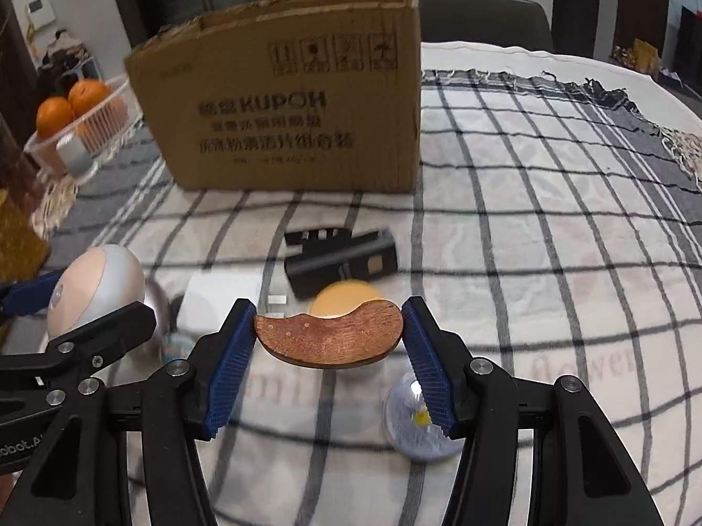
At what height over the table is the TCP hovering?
The drop is 62mm.

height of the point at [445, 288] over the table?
Its height is 0mm.

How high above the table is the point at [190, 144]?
It's 59mm up.

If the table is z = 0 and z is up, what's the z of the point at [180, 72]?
It's 125mm up.

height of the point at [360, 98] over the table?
It's 89mm up.

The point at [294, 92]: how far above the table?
It's 96mm up.

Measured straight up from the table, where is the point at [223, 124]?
Its height is 75mm.

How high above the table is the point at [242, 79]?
It's 111mm up.

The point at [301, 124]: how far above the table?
Its height is 70mm.

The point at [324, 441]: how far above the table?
It's 0mm up.

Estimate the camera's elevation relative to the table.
The camera is at 179mm.

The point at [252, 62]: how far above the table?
It's 122mm up.

